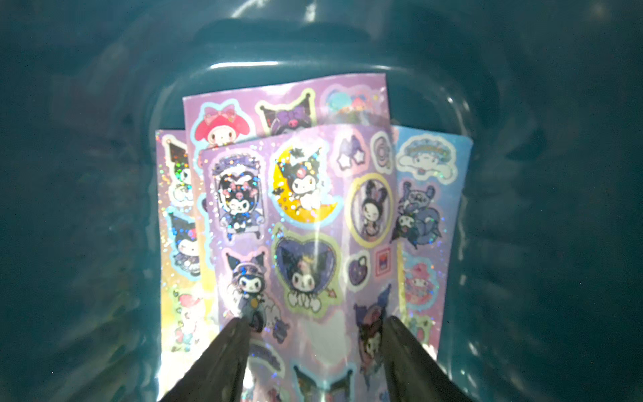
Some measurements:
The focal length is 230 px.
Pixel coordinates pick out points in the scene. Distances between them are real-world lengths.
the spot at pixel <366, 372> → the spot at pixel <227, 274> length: 2.5 inches
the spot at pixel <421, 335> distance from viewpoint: 4.1 inches
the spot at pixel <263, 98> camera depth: 3.8 inches
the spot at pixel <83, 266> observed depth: 3.0 inches
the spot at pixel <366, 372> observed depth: 3.3 inches
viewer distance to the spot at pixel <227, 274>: 3.7 inches
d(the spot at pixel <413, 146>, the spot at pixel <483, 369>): 3.6 inches
